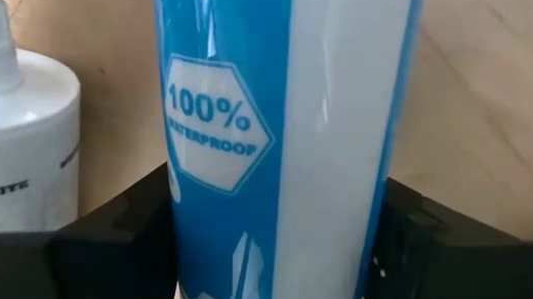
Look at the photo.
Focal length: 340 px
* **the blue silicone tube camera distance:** 58mm
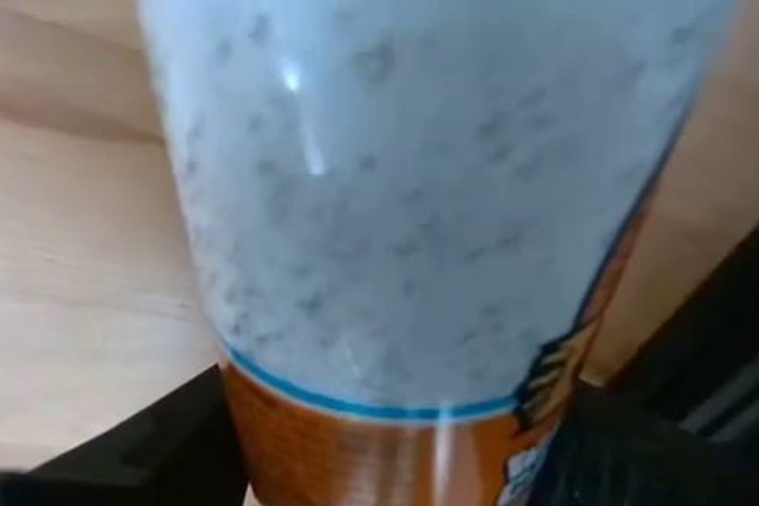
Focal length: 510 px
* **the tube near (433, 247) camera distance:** 50mm
